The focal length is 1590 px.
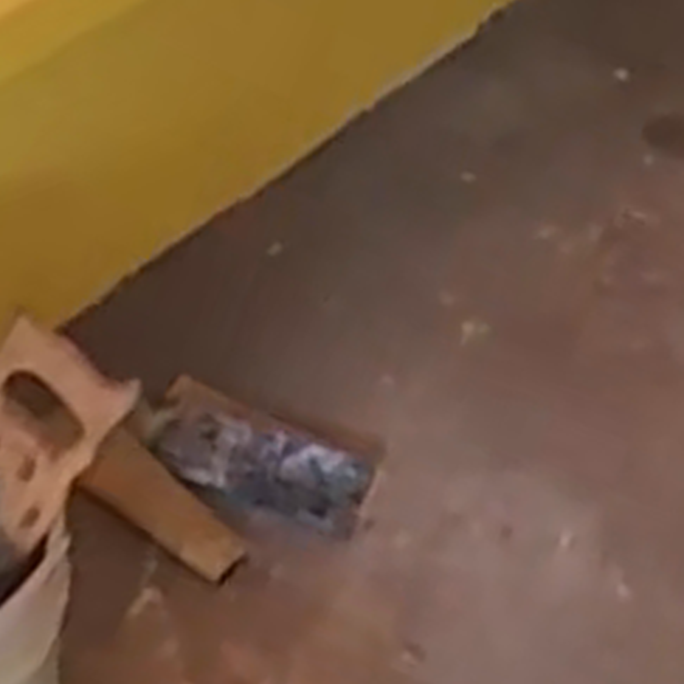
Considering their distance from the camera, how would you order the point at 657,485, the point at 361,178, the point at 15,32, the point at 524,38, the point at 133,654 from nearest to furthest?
the point at 15,32
the point at 133,654
the point at 657,485
the point at 361,178
the point at 524,38

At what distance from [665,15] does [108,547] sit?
4.555 ft

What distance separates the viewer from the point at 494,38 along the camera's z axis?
2.511 meters

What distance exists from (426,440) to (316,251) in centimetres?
34.2

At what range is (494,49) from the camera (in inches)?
98.13

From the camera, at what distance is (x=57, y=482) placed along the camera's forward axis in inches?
47.77

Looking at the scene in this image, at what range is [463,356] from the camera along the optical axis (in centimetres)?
202.5

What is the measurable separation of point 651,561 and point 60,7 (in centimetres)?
94.2

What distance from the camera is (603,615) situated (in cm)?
175.3

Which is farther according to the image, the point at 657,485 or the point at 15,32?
the point at 657,485

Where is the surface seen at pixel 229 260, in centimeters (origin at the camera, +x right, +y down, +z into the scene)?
(-14.6, -10.7, 207.4)

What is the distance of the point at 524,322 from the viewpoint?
6.789ft

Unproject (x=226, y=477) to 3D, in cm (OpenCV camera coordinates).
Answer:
(-12.9, 15.1, 180.7)

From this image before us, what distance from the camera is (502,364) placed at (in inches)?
79.31

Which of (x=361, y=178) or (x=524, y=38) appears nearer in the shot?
(x=361, y=178)

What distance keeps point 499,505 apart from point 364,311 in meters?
0.351

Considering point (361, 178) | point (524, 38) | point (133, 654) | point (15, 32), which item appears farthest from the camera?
point (524, 38)

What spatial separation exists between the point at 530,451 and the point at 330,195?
0.502 metres

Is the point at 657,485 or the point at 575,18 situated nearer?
the point at 657,485

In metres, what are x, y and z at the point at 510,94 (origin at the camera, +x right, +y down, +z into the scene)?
(0.259, -0.380, 2.410)

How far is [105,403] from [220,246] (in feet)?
2.970

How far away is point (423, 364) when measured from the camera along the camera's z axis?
2009 mm

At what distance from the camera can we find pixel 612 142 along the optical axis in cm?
233.9
